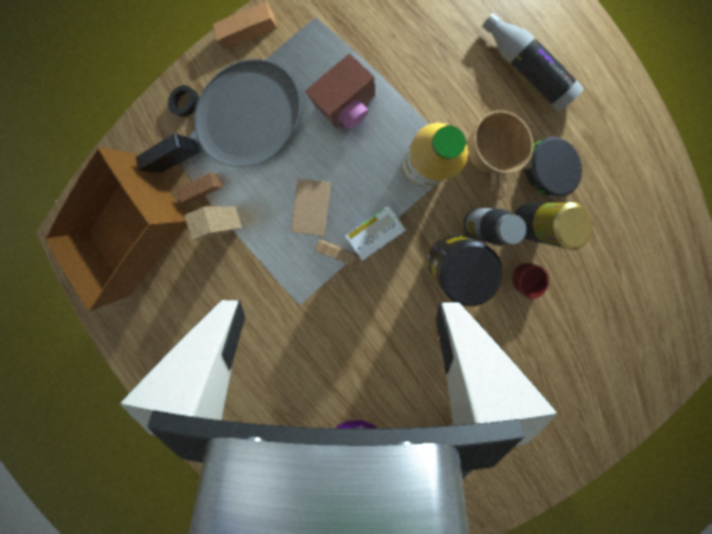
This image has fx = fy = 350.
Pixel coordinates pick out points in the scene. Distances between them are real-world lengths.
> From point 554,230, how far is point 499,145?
Approximately 171 mm.
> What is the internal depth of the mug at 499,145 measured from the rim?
Approximately 63 mm.
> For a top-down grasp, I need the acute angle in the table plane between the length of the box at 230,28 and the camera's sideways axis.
Approximately 16°.
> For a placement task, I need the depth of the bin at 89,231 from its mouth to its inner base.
Approximately 107 mm.
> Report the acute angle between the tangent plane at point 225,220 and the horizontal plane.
Approximately 90°.
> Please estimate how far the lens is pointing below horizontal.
Approximately 80°.
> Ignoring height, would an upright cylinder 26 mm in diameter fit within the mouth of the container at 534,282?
Yes.
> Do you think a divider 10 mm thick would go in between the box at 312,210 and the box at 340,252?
No.
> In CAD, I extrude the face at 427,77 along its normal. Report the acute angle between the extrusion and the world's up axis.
Approximately 0°.
